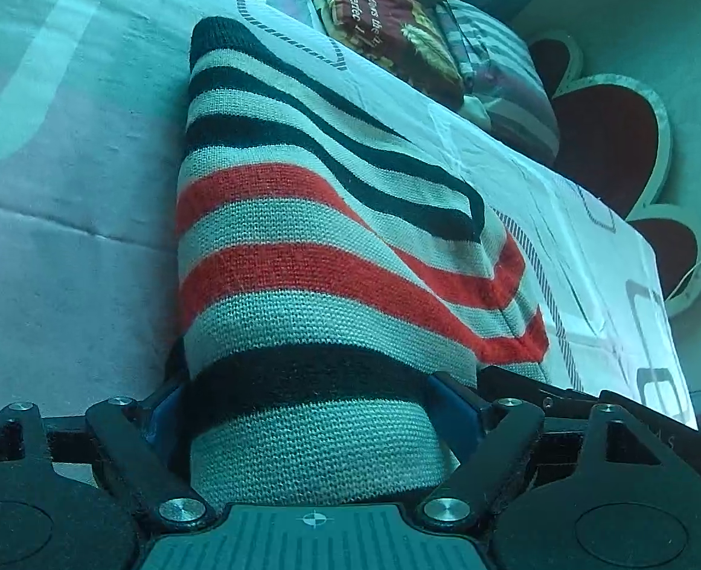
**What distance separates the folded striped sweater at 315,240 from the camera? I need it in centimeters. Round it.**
Approx. 15 cm

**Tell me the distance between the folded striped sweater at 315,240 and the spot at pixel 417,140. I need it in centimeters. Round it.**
Approx. 26 cm

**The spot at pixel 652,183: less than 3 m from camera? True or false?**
True

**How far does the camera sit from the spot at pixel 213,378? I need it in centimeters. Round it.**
Approx. 12 cm

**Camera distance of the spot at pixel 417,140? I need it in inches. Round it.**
Approx. 15 in

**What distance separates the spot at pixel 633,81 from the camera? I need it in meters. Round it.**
Approx. 1.44 m

